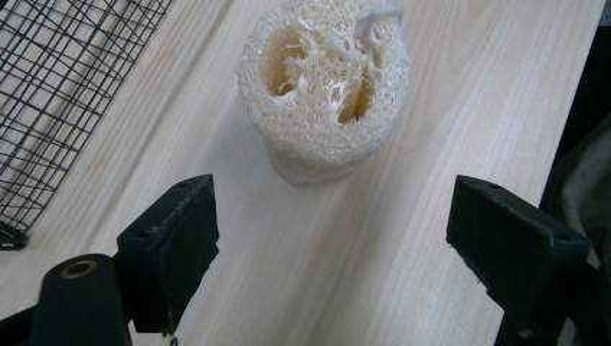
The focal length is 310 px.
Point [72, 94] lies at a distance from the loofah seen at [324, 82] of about 183 millimetres.
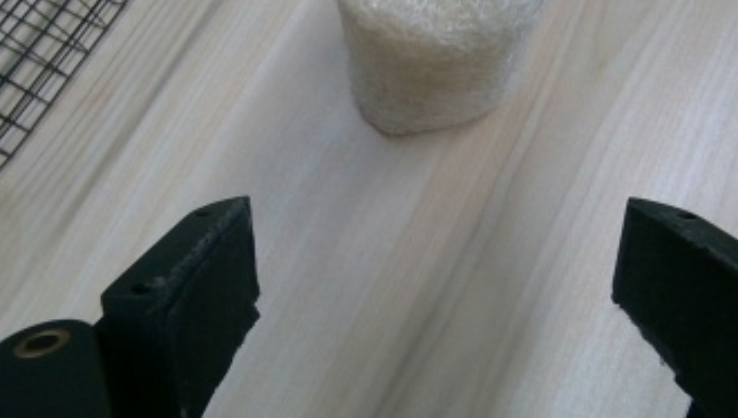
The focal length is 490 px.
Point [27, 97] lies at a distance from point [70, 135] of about 28 millimetres.
